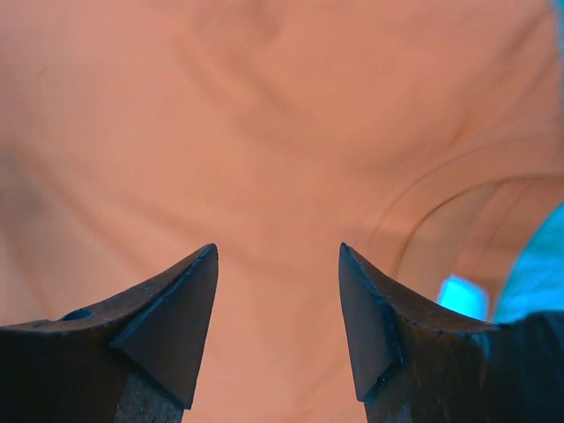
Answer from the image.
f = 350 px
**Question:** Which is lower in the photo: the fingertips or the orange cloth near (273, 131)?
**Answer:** The fingertips are lower in the photo.

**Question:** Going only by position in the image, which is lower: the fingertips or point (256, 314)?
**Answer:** Point (256, 314) is lower in the image.

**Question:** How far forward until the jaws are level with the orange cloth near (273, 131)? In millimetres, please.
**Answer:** 117 millimetres in the pointing direction.

